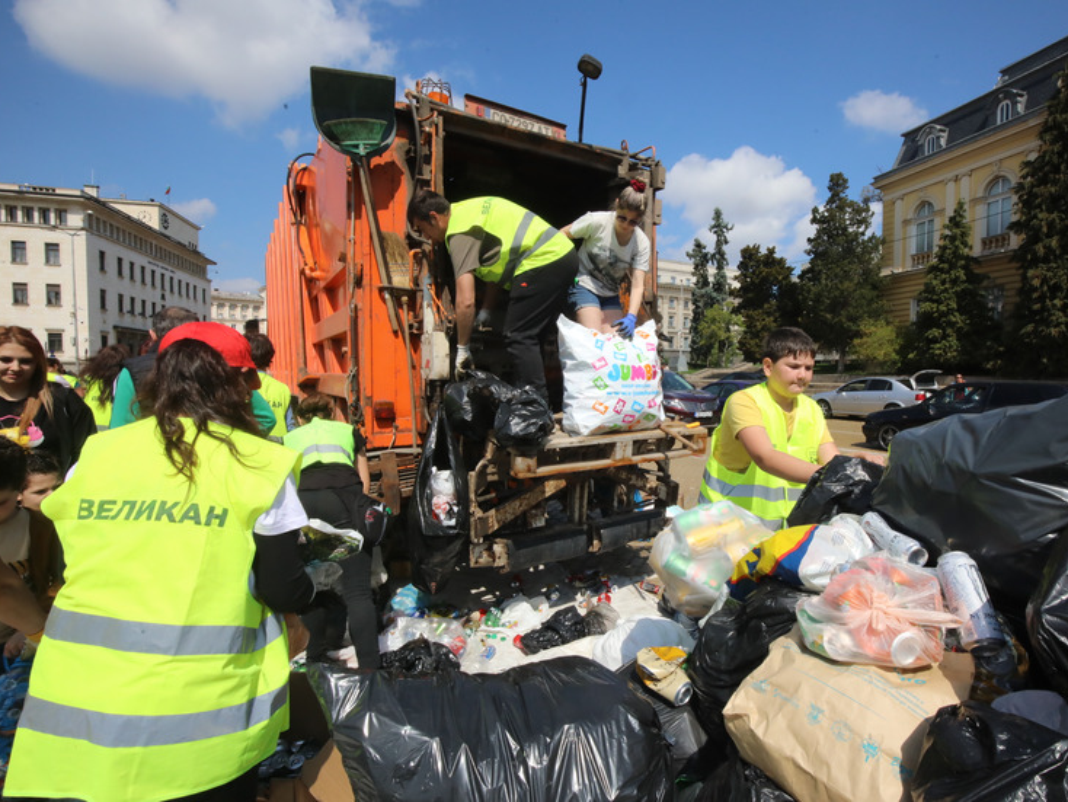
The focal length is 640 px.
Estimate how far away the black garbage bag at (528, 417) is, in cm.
306.1
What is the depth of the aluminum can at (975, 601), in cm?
153.2
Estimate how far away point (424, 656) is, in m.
2.715
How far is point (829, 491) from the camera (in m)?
2.234
